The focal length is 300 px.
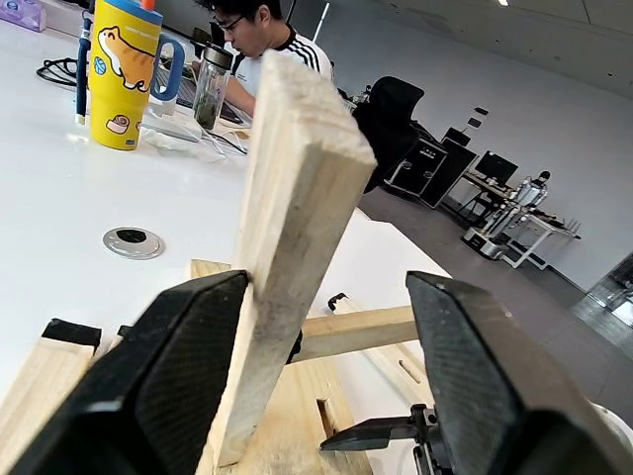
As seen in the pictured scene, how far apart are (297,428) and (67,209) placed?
350 mm

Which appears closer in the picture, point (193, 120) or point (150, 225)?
point (150, 225)

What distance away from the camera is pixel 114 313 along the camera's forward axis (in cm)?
26.7

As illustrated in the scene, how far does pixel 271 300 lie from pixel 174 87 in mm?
605

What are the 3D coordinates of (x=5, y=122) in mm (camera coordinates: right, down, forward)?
(-459, -199, 424)

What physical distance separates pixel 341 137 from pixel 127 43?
0.531 meters

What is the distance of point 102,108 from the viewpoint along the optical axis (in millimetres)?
469

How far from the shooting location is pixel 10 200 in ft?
1.038

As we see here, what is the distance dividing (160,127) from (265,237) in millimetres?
661

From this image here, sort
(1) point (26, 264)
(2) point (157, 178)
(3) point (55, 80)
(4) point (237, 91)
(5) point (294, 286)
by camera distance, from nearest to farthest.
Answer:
(5) point (294, 286) → (1) point (26, 264) → (2) point (157, 178) → (3) point (55, 80) → (4) point (237, 91)

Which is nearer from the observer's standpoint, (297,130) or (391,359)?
(297,130)

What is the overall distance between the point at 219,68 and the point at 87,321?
0.682m

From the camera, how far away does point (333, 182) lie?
0.072 metres

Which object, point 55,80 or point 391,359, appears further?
point 55,80

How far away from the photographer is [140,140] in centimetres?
57.0

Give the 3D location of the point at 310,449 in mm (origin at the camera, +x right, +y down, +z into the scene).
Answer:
(-10, 140, 222)

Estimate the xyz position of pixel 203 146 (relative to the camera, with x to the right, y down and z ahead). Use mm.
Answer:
(-269, -253, 674)

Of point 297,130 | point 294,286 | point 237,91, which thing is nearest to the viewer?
point 297,130

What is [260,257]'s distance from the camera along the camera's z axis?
0.090 m

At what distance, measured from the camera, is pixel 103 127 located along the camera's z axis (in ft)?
1.586

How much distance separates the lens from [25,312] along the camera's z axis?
23.3 centimetres

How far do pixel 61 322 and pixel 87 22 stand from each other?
0.461 meters

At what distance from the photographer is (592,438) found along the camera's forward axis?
0.041 metres
